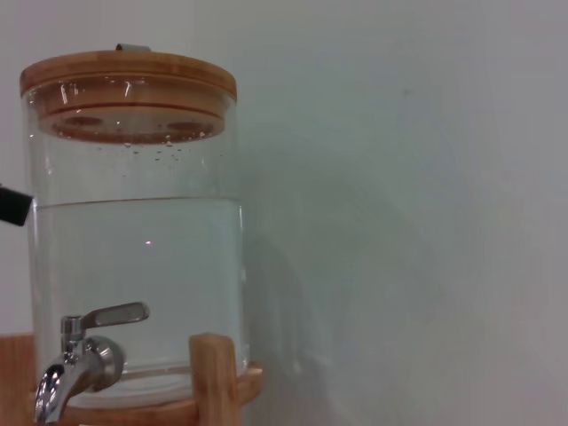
So how far away from us is the jar near (134, 267) in this picture (centimetres)? Number only.
=> 34
What is the distance between the camera and the faucet near (82, 359) (centimetres)? Number only.
=> 31
Camera distance of pixel (493, 206) (centimetres)? Number only.
=> 40
how far away is pixel (46, 114) from the camera in this shot
Measure in centimetres. Number only.
=> 35
Which has more distance from the camera: pixel (44, 14) or pixel (321, 157)?
=> pixel (44, 14)
I'm trying to tell which is farther from the camera, pixel (502, 351) or pixel (331, 345).
=> pixel (331, 345)
